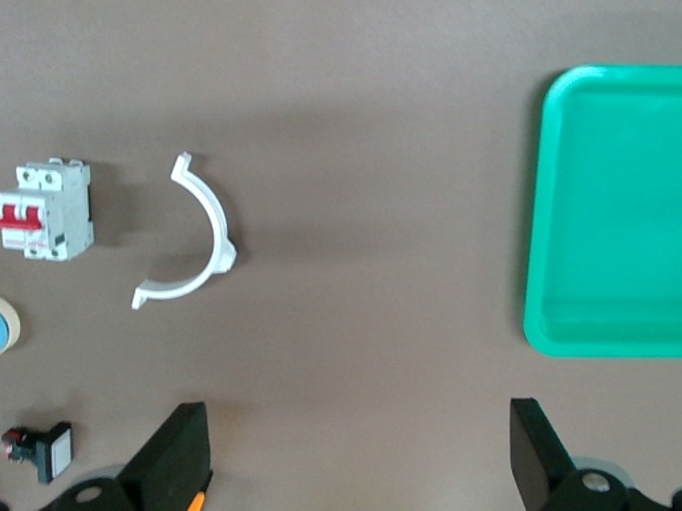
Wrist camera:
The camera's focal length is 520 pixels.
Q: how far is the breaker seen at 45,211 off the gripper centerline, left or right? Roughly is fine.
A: 10 in to the left, roughly.
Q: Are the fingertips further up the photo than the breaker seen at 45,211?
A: No.
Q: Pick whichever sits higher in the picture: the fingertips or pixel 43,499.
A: In the picture, the fingertips appear higher than pixel 43,499.
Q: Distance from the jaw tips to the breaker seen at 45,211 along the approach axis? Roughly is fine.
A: Estimated 10 in.
